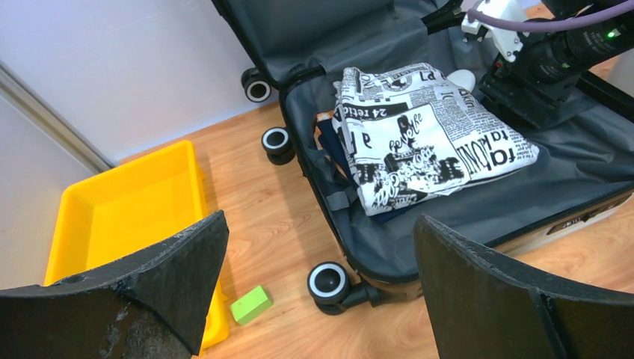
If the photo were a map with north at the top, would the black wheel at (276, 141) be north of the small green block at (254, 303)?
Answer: yes
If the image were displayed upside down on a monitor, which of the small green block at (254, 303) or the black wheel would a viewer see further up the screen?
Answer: the small green block
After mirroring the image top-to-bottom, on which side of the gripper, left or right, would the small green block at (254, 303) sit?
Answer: left
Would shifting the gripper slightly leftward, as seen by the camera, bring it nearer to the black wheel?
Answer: yes
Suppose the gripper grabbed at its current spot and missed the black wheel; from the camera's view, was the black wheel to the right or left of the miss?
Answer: left
